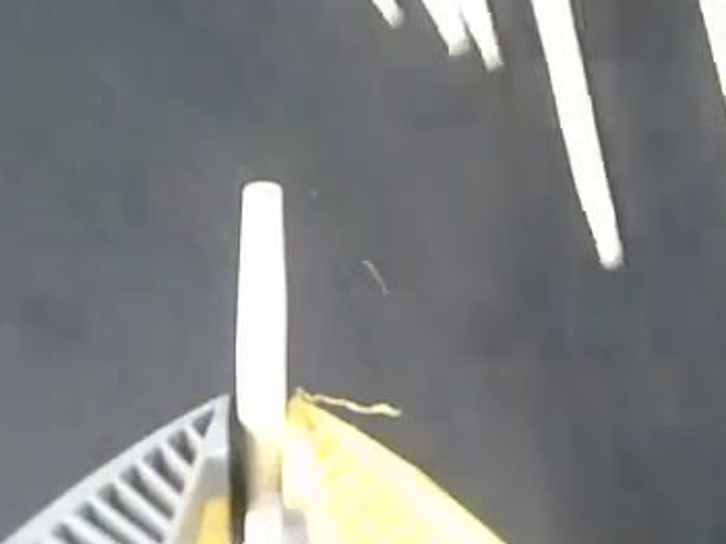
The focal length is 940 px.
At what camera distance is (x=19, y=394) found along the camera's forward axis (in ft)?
0.863

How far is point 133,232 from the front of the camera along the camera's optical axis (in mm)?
244

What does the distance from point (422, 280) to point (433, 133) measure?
3.7 cm

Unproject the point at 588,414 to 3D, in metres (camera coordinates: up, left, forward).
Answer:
(-0.035, -0.056, 0.238)

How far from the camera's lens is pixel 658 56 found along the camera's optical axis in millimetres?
214

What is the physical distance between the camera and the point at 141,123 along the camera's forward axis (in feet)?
0.773

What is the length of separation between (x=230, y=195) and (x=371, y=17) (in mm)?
56

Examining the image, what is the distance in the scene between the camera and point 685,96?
0.216 metres

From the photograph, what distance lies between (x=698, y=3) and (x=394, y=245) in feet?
0.281

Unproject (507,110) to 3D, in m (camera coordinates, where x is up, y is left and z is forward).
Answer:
(0.037, -0.033, 0.222)

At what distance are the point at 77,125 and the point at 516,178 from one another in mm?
111

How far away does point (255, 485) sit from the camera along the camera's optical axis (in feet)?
0.429

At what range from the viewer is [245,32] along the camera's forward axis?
0.226 meters

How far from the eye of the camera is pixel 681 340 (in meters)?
0.230
